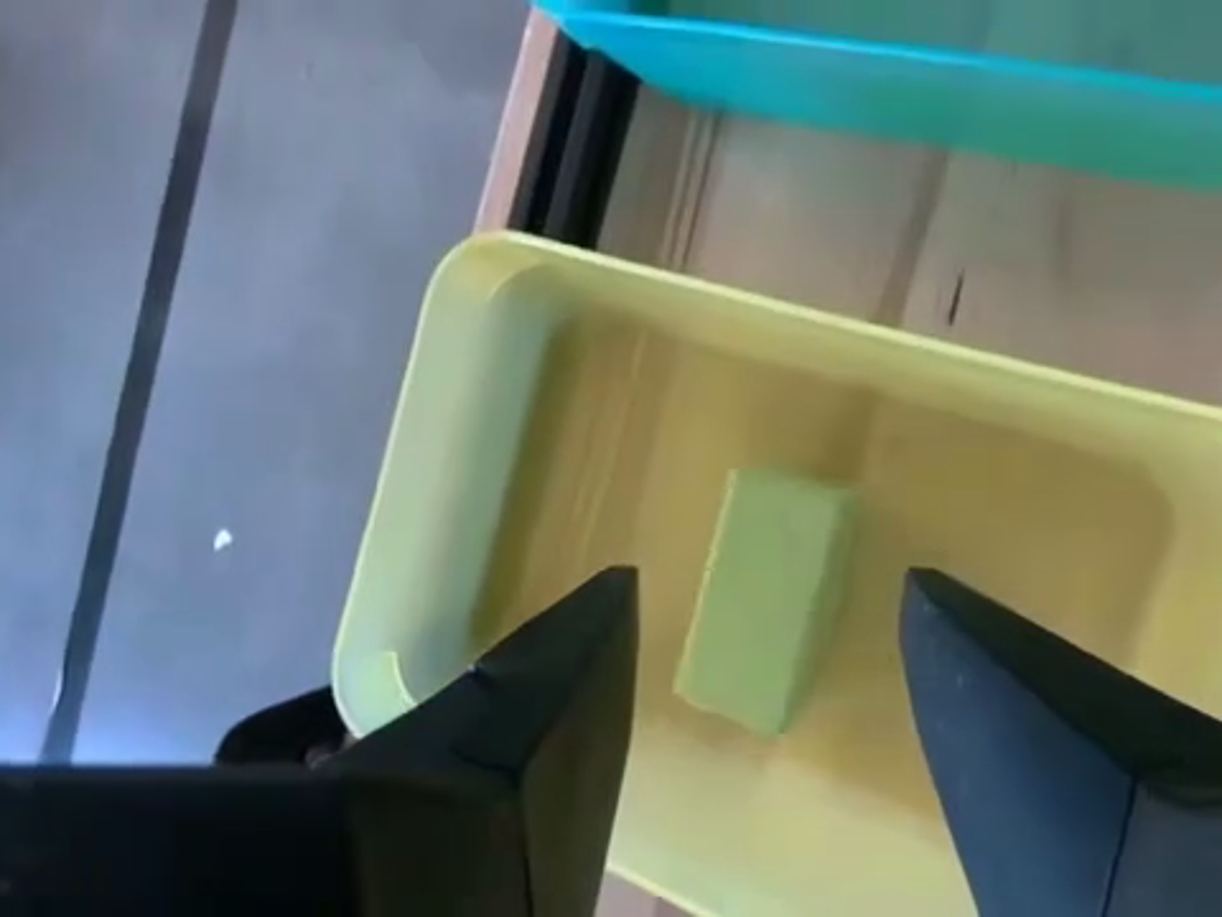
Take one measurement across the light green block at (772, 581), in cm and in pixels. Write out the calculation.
Real size ~ 6.2 cm
Endpoints: (736, 720), (799, 479)
Size in the image = sqrt((799 - 736)**2 + (720 - 479)**2) = 249 px
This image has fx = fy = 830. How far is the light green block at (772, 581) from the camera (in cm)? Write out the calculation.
Distance from the camera = focal length * real size / size in the image = 830 * 6.2 / 249 = 20.7 cm
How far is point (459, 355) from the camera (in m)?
0.207
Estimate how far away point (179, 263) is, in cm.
143.9
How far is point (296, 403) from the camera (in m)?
1.347
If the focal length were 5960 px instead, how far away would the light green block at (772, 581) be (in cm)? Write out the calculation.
Distance from the camera = focal length * real size / size in the image = 5960 * 6.2 / 249 = 148.4 cm
